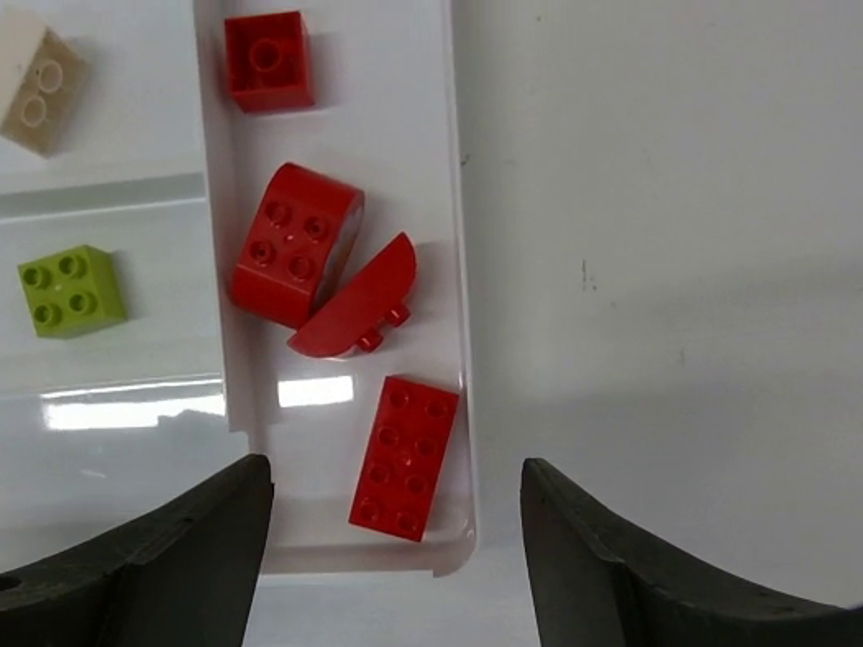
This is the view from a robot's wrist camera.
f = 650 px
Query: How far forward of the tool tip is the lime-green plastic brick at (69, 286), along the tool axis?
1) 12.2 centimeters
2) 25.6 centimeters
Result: 1
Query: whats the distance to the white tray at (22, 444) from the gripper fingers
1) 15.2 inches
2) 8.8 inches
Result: 2
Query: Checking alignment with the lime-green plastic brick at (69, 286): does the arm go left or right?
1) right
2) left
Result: 2
